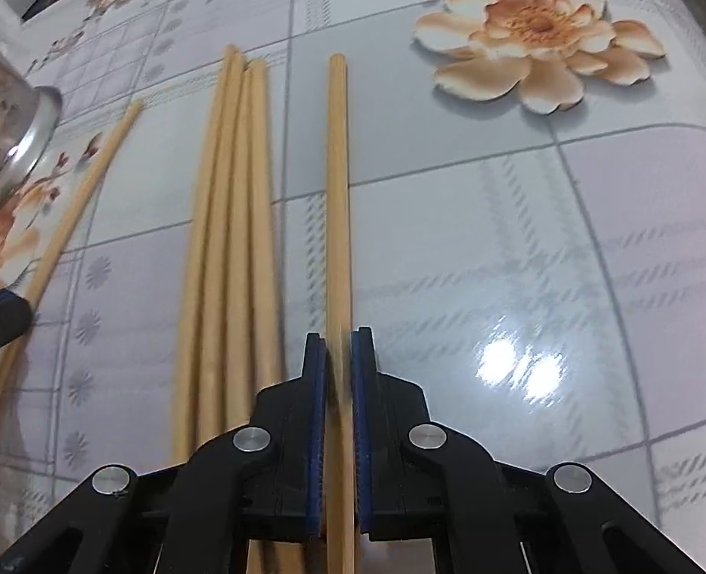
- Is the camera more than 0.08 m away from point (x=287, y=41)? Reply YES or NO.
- YES.
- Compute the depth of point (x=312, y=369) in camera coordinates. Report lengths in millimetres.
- 104 mm.
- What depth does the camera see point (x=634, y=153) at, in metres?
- 0.132 m.
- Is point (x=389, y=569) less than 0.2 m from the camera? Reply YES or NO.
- YES.
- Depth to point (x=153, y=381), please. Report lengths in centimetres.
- 14.5 cm.
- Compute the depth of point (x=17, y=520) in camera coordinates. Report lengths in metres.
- 0.134 m.
